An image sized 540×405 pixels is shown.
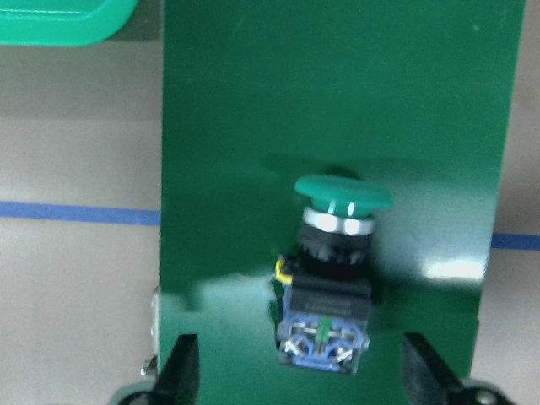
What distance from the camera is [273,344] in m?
0.187

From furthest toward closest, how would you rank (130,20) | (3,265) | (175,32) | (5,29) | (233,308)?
(3,265) → (130,20) → (5,29) → (233,308) → (175,32)

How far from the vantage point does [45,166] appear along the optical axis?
24.9 centimetres

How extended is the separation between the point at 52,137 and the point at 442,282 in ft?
0.791

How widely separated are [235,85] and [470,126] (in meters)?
0.105

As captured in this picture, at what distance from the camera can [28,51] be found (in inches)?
9.37

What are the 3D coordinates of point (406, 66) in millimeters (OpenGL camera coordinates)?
(57, 59, -168)

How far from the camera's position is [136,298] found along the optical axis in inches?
10.35

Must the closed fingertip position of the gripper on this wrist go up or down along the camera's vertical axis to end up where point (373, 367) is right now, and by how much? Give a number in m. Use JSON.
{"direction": "down", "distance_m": 0.022}

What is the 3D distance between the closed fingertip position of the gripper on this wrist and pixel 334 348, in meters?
0.019

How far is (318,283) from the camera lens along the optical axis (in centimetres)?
16.5

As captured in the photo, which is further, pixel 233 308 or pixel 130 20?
pixel 130 20

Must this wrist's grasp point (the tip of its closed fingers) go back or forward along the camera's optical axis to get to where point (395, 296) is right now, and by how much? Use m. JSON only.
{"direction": "forward", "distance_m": 0.024}

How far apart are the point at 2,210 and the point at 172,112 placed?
0.539 ft

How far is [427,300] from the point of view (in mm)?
185

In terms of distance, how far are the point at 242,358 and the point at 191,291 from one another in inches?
1.64

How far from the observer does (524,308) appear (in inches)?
10.36

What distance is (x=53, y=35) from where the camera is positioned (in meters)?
0.205

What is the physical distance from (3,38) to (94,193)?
9.8cm

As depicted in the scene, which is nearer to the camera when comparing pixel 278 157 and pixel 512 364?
pixel 278 157

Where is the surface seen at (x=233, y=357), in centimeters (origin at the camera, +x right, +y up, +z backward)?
(-1.9, -7.5, -18.8)

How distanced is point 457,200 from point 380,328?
70 millimetres

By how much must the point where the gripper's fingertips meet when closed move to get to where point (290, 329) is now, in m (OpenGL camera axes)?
(-0.004, 0.003, -0.010)

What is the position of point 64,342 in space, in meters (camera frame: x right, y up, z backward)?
(-0.144, -0.097, -0.268)

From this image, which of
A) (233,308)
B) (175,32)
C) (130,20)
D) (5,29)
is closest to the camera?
(175,32)

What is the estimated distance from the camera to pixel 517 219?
0.831 feet
